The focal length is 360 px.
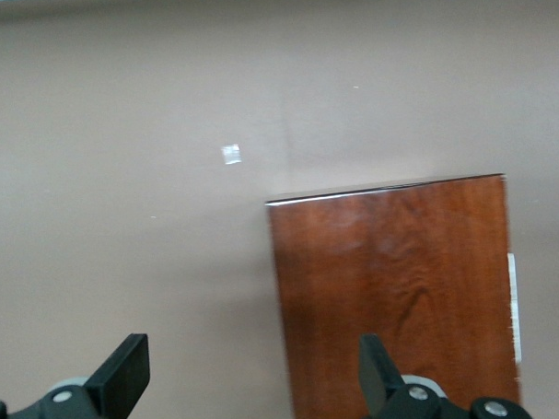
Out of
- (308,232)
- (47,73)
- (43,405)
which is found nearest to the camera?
(43,405)

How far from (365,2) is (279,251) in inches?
17.41

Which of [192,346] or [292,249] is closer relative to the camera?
[292,249]

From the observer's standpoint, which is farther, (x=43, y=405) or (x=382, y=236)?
(x=382, y=236)

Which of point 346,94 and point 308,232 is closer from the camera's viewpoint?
point 308,232

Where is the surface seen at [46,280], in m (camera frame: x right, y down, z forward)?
(-0.397, 0.121, 0.599)

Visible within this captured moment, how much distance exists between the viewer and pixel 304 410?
1.301ft

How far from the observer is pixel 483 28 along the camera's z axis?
57.4cm

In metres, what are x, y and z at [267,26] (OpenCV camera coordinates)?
(-0.019, -0.294, 0.572)

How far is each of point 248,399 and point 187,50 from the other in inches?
23.41

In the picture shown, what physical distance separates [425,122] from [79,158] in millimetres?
572

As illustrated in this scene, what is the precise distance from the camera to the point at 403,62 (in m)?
0.577

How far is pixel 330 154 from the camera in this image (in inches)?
23.11

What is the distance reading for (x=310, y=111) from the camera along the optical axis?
22.93 inches

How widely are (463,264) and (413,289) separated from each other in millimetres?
61

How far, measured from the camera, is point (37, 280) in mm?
599

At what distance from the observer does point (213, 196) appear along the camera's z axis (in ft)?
1.938

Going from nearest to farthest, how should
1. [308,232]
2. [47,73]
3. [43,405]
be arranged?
[43,405] → [308,232] → [47,73]

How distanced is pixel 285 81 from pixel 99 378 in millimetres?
536

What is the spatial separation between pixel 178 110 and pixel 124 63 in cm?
11.5

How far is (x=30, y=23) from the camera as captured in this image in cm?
57.2

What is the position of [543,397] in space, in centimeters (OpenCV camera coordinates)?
(45.7, 32.5, 61.4)

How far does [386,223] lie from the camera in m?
0.383
